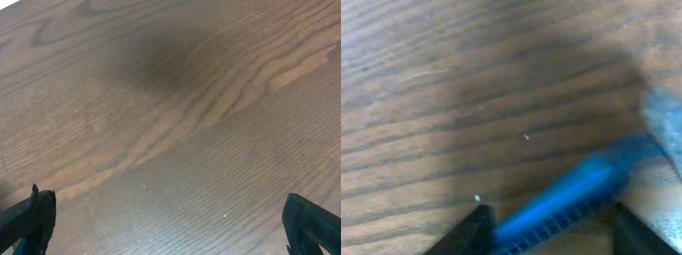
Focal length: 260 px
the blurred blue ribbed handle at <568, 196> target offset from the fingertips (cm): 0.8 to the right / 1.4 up / 0.5 back
